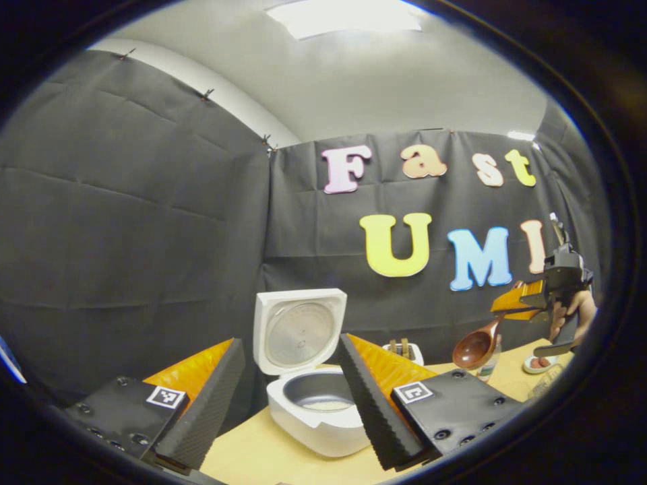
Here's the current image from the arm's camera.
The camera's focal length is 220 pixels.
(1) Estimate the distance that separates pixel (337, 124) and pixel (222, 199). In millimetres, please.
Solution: ~2665 mm.
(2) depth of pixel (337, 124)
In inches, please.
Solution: ~110.4 in.
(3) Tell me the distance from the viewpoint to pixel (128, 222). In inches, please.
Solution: ~19.8 in.
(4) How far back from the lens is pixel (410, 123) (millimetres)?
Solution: ~2404 mm.
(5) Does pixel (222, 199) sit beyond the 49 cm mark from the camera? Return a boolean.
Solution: True
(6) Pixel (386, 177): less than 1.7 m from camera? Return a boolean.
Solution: True
